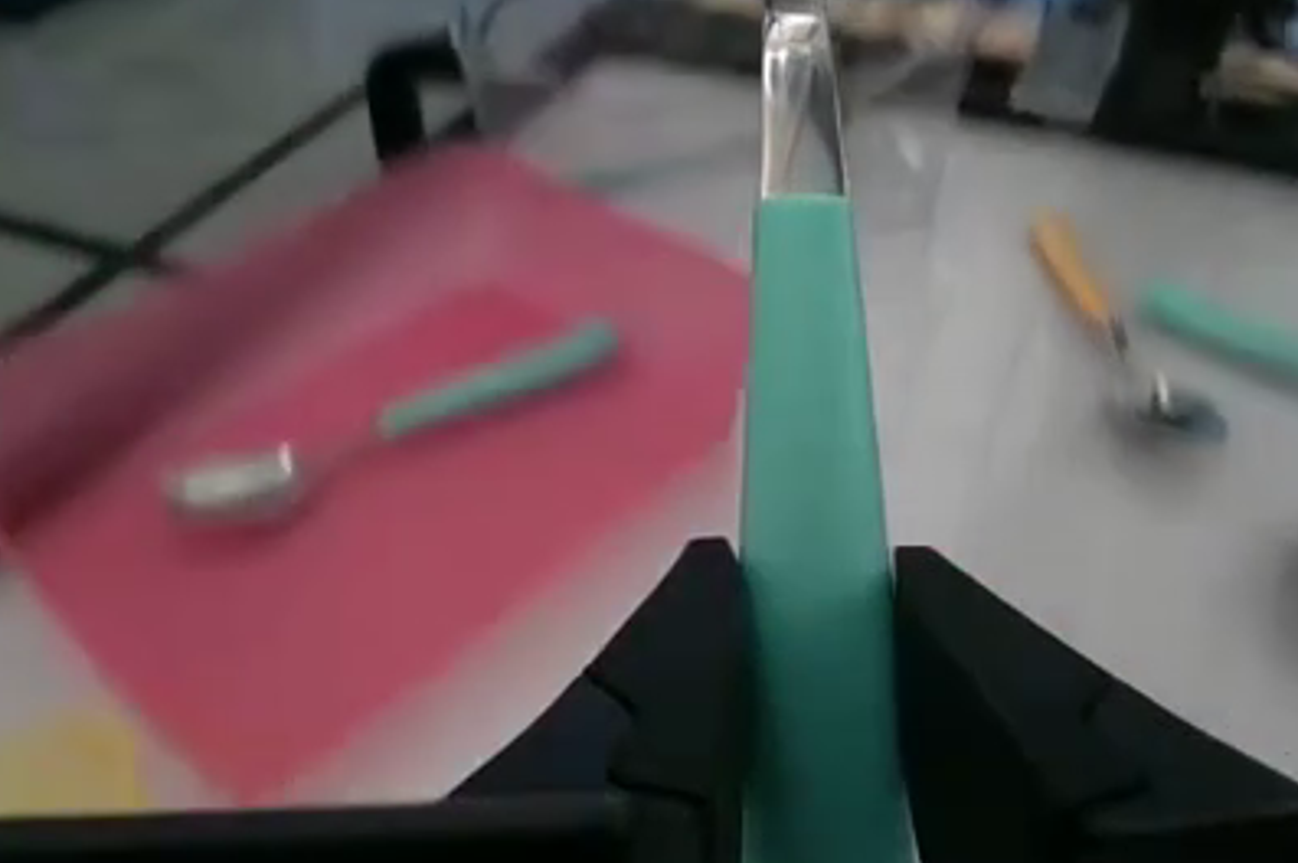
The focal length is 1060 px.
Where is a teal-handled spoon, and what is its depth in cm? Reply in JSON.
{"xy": [246, 485], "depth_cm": 38.5}
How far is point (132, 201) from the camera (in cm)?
209.0
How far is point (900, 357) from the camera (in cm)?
47.2
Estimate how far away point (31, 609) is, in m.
0.37
